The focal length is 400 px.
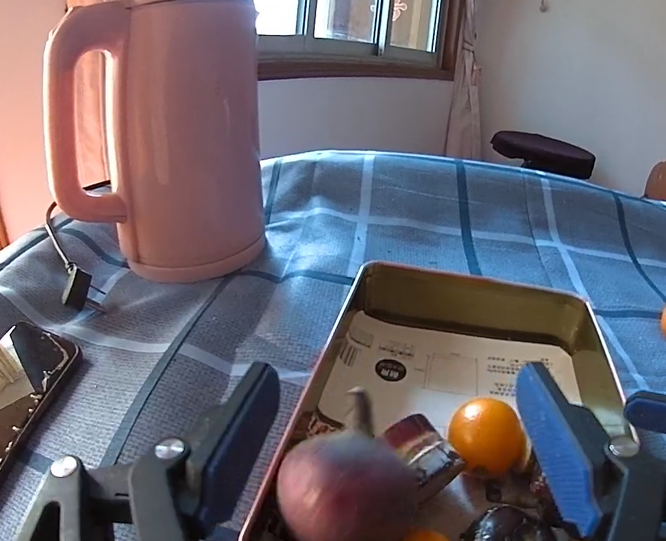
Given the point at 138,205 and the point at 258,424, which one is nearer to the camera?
the point at 258,424

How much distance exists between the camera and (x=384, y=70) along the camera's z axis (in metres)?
1.627

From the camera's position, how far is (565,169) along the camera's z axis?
1777mm

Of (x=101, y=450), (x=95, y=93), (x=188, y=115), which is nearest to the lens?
(x=101, y=450)

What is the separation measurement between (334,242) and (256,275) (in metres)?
0.082

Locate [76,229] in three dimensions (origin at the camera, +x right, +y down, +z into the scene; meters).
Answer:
(-0.251, -0.037, 0.326)

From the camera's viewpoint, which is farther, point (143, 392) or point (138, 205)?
point (138, 205)

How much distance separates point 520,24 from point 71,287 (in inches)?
106.40

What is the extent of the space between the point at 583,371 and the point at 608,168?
2.461m

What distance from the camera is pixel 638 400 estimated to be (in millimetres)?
120

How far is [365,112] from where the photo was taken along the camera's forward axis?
164.0 cm

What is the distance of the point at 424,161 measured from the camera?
43.2 cm

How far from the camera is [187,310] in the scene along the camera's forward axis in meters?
0.275

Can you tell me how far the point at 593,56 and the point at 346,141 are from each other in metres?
1.680

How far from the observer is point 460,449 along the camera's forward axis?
15.7cm

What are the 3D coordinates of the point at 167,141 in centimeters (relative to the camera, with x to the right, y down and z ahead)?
(-12.6, -9.4, 26.8)

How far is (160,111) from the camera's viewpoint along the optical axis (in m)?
0.256

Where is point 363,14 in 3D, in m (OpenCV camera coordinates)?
(0.096, -1.170, 1.545)

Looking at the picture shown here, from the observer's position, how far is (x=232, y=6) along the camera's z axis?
241 millimetres

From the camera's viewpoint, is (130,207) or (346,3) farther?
(346,3)

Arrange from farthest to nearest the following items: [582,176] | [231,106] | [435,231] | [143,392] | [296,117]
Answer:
[582,176]
[296,117]
[435,231]
[231,106]
[143,392]

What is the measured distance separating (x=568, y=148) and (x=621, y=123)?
470 millimetres
